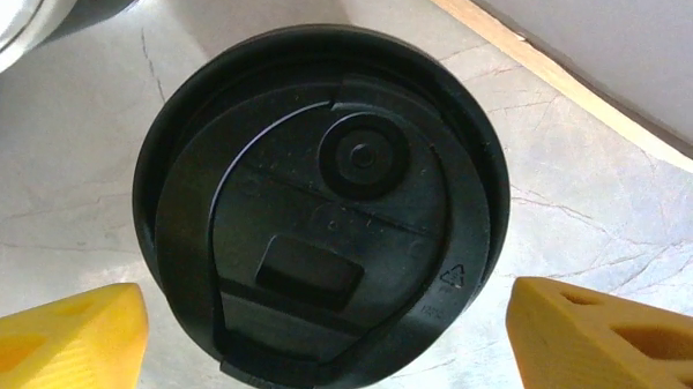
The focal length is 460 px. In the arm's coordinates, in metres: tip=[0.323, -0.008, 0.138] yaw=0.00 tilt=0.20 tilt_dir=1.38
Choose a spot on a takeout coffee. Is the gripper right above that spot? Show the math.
Takeout coffee: pixel (321, 204)
Spot straight below the gripper: (324, 291)
Offset right in the picture ~ 0.000 m
Offset up in the picture ~ 0.020 m
Picture right, in the arm's axes = (cos(yaw), sin(yaw)) = (cos(0.00), sin(0.00)) = (1.000, 0.000)
Picture up, in the arm's axes = (-sin(yaw), cos(yaw)) = (0.000, 1.000)
Move = offset right * picture right + offset up * picture up = 0.000 * (1.000, 0.000) + 0.020 * (0.000, 1.000) = (0.000, 0.020) m
Goal = tip + move = (0.323, -0.008) + (0.000, 0.020) = (0.323, 0.012) m
Distance to move = sqrt(0.000**2 + 0.020**2) = 0.02000 m
Lined up (within 0.02 m)? 0.02000 >= 0.02, so no
